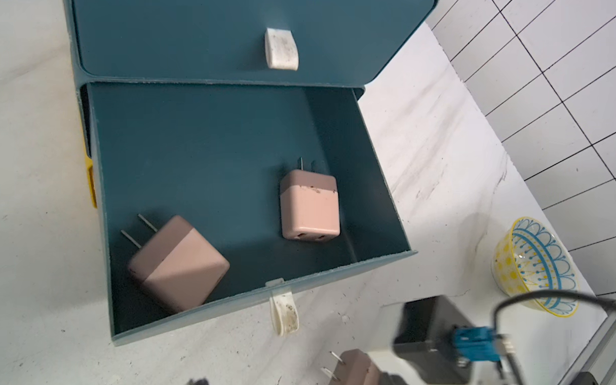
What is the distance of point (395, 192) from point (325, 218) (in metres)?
0.228

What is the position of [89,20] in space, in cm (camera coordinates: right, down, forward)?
(-9.0, -6.6, 13.5)

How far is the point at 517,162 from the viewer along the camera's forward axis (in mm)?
683

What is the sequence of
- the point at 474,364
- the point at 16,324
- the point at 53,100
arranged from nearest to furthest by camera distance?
the point at 474,364 → the point at 16,324 → the point at 53,100

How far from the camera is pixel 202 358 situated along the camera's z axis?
0.264m

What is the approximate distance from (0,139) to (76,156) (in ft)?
0.174

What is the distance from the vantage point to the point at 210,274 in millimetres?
204

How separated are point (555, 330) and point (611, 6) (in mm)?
458

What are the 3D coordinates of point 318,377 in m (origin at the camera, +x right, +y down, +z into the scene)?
(0.009, 0.155, 0.305)

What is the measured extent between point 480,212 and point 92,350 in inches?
20.32

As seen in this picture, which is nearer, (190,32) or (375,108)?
(190,32)

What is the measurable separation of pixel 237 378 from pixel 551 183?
64.0 centimetres

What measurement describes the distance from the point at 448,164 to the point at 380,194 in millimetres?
330

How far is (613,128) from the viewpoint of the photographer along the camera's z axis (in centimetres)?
56.6

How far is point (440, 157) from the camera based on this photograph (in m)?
0.536

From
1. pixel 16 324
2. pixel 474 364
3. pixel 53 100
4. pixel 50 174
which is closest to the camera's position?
pixel 474 364

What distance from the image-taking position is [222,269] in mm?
209

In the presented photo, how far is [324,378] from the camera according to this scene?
307 mm

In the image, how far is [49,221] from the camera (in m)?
0.251

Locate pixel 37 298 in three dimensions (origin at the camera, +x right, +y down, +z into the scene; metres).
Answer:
(-0.192, 0.070, 0.229)

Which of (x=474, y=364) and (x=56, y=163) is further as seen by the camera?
(x=56, y=163)

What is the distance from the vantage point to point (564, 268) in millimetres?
472

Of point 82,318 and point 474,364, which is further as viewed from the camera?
point 82,318
